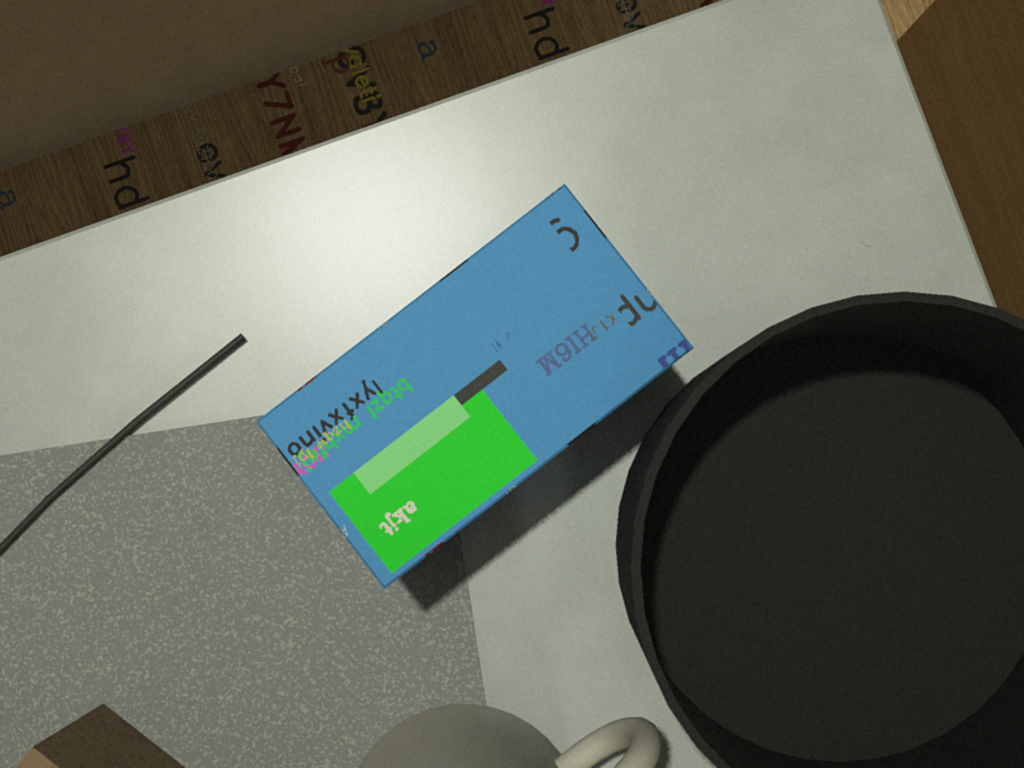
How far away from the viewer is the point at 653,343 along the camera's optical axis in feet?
1.444

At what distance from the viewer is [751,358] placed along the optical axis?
1.675ft

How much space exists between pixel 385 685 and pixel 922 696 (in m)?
0.200

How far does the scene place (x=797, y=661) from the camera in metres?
0.505

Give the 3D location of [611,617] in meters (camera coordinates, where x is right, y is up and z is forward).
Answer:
(0.037, -0.088, 0.510)

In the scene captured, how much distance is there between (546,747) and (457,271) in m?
0.176

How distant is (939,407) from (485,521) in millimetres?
176

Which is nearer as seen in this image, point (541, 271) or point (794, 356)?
point (541, 271)

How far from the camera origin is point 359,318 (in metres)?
0.515

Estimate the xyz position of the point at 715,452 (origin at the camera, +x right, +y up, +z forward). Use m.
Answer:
(0.076, -0.026, 0.509)

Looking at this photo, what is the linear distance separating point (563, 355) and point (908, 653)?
18.3 centimetres

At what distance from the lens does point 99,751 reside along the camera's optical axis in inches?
18.29

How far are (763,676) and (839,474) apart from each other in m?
0.080

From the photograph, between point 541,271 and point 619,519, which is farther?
point 619,519

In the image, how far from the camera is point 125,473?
0.511 m

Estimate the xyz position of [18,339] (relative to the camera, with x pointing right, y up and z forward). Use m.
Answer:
(-0.187, 0.017, 0.515)

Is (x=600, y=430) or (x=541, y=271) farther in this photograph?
(x=600, y=430)

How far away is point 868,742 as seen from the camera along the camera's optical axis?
1.652 feet

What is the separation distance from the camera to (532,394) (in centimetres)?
43.9

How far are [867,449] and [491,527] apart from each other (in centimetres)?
14.4

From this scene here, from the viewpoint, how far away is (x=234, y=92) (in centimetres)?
120.2
